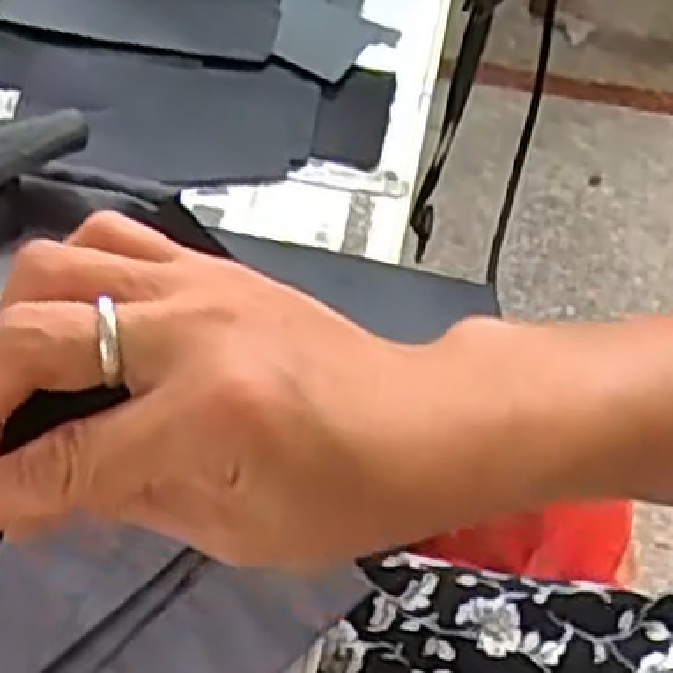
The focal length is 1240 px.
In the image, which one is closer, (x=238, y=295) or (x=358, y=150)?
(x=238, y=295)

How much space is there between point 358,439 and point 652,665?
1.061ft

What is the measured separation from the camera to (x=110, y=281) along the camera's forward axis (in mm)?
300

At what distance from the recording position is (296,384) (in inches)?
11.17

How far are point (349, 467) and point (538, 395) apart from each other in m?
0.064

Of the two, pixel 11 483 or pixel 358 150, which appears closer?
pixel 11 483

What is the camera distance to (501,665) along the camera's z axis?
0.569 m

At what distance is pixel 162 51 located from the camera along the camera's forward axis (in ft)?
2.107

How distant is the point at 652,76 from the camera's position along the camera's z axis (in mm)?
1782

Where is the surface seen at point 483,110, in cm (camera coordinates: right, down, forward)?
(19.3, -30.2, 169.1)

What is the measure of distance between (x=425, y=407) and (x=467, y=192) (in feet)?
4.379

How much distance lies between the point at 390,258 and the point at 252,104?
10.8 cm

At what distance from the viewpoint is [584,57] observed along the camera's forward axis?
5.810ft

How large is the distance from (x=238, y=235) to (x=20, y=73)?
0.151m

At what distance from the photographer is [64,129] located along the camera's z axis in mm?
551

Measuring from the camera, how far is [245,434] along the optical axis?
10.93 inches

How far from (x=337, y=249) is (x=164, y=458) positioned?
1.063 feet

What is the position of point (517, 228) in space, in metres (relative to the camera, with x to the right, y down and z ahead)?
(0.225, -0.136, 1.599)

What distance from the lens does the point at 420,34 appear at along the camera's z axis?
26.41 inches

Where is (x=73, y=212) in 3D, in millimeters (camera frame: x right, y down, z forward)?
(-125, -59, 580)
